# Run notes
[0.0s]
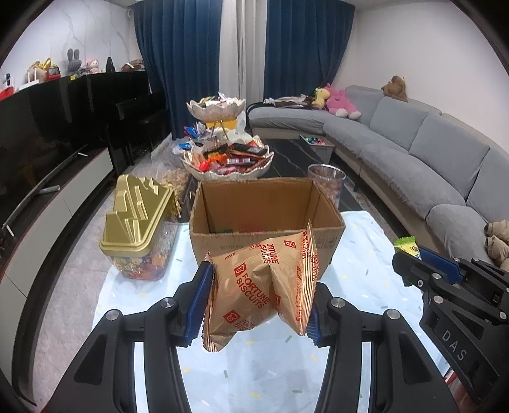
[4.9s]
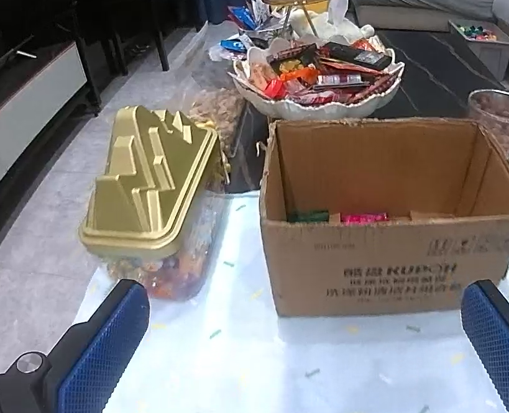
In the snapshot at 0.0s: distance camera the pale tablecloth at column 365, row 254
41.1 centimeters.
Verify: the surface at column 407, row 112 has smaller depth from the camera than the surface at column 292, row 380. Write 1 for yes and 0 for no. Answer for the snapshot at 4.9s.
0
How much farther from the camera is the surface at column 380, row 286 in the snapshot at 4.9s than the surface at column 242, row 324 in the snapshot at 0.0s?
24.7 centimeters.
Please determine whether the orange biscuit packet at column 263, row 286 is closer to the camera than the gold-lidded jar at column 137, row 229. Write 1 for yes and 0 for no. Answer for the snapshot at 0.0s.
1
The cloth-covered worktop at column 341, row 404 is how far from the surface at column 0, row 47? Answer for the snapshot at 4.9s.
179.3 centimeters.
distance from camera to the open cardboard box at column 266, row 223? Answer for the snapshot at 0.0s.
44.0 centimeters.
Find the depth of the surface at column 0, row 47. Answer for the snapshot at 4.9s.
131.3 centimeters.
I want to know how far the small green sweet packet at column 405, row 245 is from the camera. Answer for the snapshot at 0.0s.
12.3 centimeters.
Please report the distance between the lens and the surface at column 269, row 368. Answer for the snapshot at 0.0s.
23.4 centimeters.
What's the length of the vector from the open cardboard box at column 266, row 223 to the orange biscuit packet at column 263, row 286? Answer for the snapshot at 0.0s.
35.8 centimeters.
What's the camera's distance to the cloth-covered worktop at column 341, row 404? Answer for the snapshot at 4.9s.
31.6 centimeters.
